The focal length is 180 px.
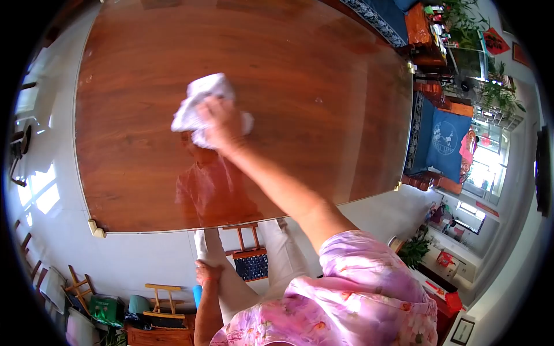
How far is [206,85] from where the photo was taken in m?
0.331

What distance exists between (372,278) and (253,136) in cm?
41.2

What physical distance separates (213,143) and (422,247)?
3434mm

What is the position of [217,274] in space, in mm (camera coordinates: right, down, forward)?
(-207, 341, 486)

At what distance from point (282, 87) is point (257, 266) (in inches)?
36.99

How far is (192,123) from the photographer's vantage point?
0.340 meters

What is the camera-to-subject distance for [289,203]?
0.337 meters

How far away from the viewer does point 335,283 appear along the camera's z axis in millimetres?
185

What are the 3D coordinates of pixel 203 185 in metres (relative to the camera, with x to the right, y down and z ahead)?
(-0.357, 0.068, 0.776)

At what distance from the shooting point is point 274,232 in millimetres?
724

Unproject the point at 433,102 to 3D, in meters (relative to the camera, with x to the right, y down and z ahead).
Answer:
(1.626, -0.734, 1.231)

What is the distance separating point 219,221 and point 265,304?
1.767 ft

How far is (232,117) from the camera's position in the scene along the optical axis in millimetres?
360

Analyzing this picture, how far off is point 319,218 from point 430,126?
75.47 inches

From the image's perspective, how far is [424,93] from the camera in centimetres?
108.3

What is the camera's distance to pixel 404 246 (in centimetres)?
233.5

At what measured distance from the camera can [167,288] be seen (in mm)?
1008
